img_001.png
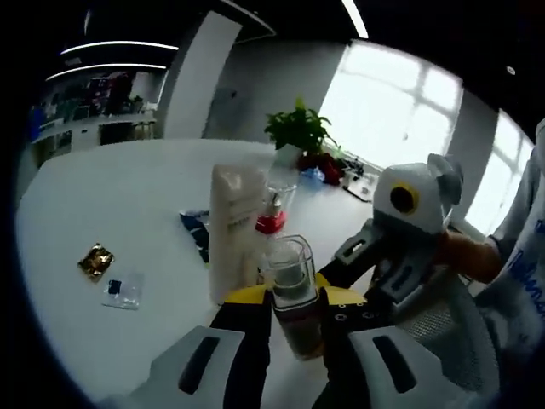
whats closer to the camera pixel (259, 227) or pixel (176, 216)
Pixel (259, 227).
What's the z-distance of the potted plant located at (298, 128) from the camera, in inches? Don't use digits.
Thirty-five inches.
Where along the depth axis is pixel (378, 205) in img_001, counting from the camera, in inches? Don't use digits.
Six inches.
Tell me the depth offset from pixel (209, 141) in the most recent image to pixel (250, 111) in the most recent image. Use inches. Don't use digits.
Sixty-two inches.
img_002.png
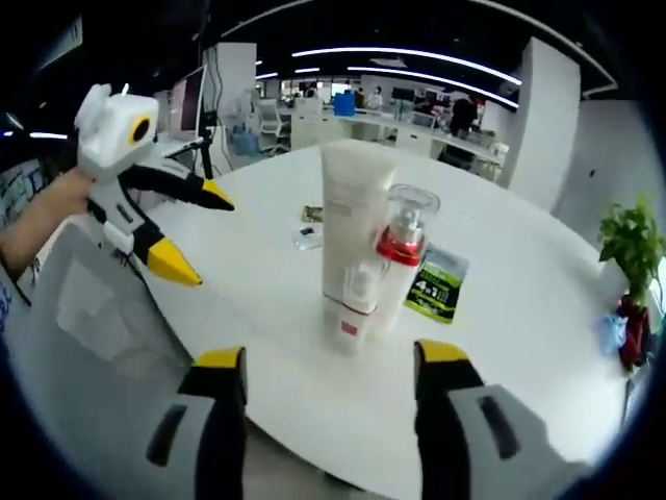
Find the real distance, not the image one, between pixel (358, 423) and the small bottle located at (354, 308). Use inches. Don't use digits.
Five inches.
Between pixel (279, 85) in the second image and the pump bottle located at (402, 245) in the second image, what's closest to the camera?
The pump bottle located at (402, 245) in the second image.
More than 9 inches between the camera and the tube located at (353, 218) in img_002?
Nope.
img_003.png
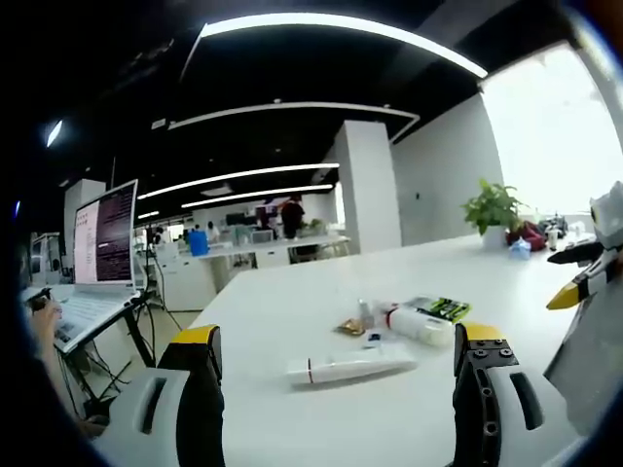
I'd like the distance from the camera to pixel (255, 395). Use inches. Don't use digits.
Eight inches.
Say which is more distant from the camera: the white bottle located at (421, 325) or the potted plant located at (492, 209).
The potted plant.
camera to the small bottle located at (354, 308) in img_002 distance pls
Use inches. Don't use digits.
Seven inches.
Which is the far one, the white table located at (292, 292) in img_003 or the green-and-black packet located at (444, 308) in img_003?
The white table.
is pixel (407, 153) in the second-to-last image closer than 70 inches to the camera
Yep.
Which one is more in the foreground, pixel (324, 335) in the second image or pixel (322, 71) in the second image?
Pixel (324, 335) in the second image.
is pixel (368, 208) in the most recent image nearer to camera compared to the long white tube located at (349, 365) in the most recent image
Nope.
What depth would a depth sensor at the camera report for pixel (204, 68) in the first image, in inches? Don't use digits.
Seventy inches.
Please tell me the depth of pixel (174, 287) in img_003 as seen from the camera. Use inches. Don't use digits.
Eighty-two inches.
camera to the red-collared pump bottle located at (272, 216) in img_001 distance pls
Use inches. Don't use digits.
Seven inches.
